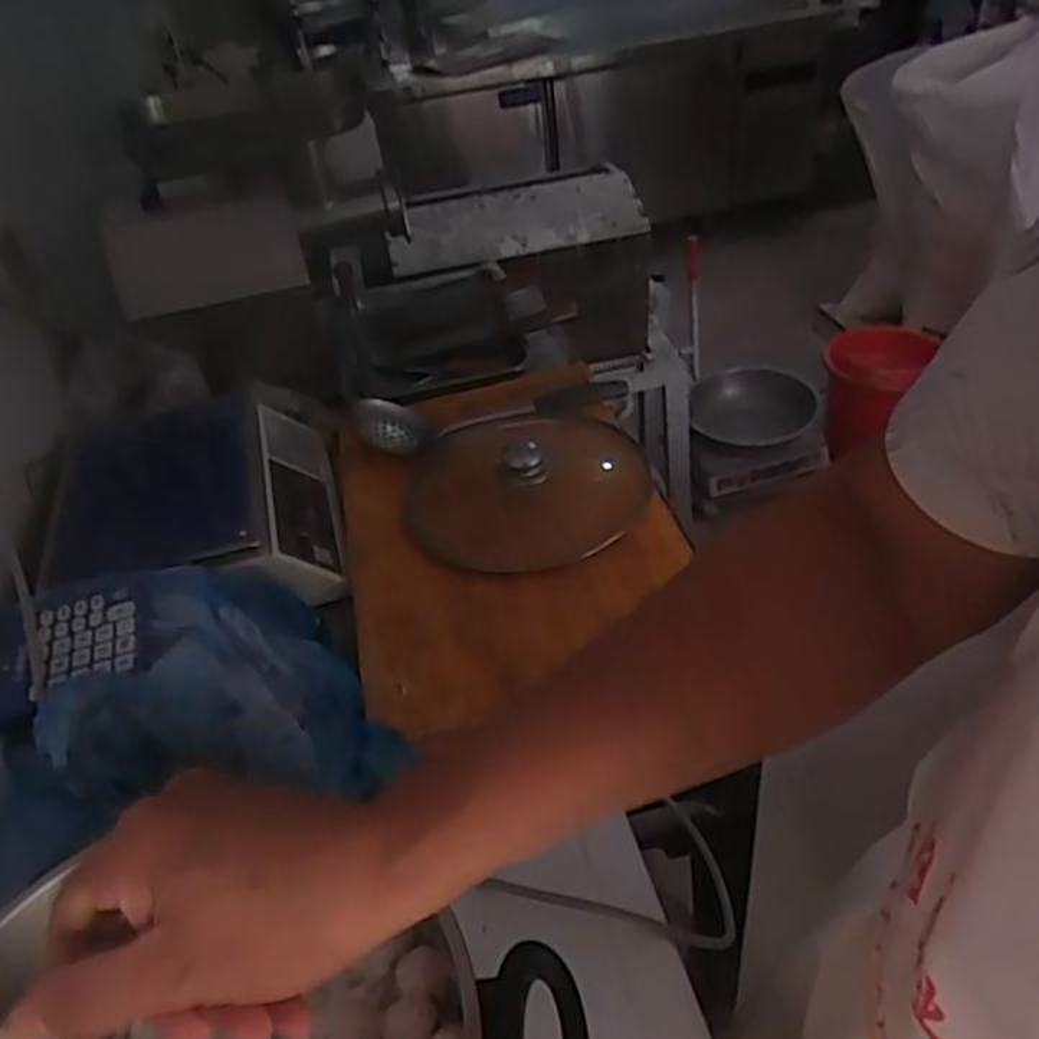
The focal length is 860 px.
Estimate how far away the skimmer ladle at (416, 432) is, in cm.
113.4
